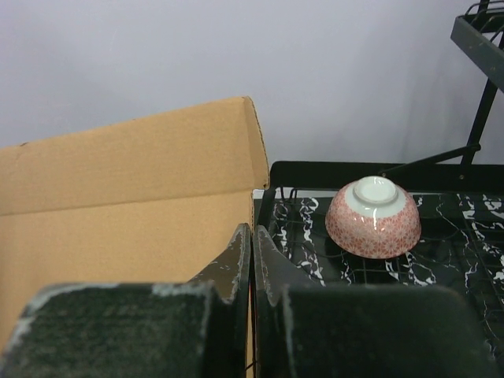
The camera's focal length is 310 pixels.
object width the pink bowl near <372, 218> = 10.8 centimeters
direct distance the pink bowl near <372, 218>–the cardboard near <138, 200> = 25.5 centimeters
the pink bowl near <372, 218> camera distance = 35.0 centimeters
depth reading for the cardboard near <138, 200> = 21.1 centimeters
